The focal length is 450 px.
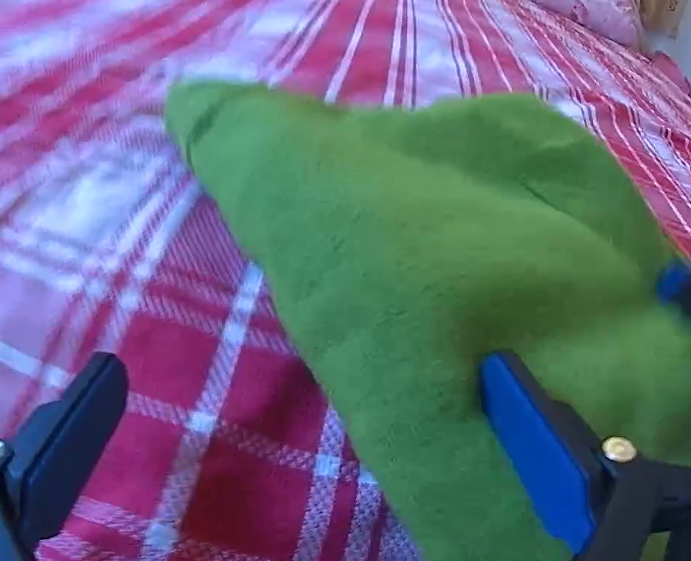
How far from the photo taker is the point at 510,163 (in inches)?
7.73

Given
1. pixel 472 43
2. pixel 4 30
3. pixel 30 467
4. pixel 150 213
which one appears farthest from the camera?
pixel 472 43

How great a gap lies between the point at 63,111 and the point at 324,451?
24.1 cm

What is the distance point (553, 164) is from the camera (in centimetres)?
19.5

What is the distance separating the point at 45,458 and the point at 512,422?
0.098 meters

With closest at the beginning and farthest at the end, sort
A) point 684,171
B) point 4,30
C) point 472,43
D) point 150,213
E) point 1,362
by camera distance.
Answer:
1. point 1,362
2. point 150,213
3. point 4,30
4. point 684,171
5. point 472,43

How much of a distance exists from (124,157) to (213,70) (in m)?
0.132

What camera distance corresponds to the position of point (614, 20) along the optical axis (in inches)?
43.62

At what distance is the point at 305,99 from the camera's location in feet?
0.679

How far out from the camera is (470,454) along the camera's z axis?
0.106m

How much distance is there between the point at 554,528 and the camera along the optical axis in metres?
0.071

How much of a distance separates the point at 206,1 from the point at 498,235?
0.450 meters

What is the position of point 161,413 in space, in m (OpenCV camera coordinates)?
(-0.057, 0.043, 0.130)

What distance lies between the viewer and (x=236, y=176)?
167 mm

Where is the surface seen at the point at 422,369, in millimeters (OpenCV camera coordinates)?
(21, 24, 117)

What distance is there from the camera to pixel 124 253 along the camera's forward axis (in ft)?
0.547

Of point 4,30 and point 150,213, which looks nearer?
point 150,213

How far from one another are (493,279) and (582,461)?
2.79 inches

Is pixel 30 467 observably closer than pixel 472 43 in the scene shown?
Yes

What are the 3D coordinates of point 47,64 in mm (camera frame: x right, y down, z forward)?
(-224, -160, 257)

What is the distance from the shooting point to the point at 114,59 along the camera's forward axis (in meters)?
0.281

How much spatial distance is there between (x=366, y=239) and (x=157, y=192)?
0.113m

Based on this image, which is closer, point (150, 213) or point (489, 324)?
point (489, 324)
